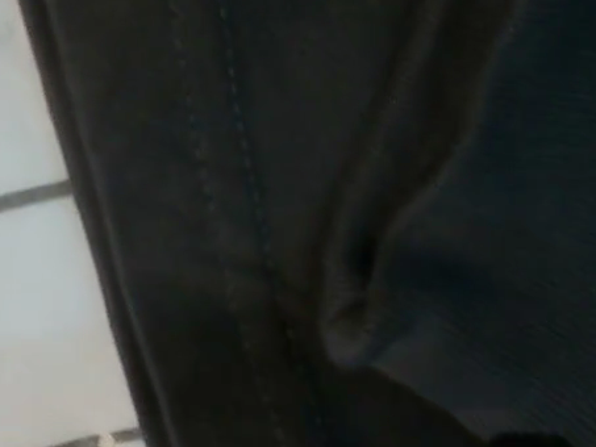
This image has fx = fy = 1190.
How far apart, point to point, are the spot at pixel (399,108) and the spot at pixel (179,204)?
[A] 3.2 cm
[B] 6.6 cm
[A] 3.2 cm
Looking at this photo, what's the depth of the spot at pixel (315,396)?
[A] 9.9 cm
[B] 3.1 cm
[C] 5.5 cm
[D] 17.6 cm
[D] 17.6 cm
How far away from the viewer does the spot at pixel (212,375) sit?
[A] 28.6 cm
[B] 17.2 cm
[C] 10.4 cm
[B] 17.2 cm
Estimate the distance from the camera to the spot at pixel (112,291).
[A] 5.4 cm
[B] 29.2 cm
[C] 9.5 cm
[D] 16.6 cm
[D] 16.6 cm
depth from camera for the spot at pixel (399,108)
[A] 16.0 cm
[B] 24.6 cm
[A] 16.0 cm
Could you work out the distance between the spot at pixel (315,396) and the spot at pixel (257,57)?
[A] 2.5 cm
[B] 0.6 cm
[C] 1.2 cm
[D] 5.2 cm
[D] 5.2 cm
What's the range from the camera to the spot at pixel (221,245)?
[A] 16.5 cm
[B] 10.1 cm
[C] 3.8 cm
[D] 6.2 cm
[A] 16.5 cm
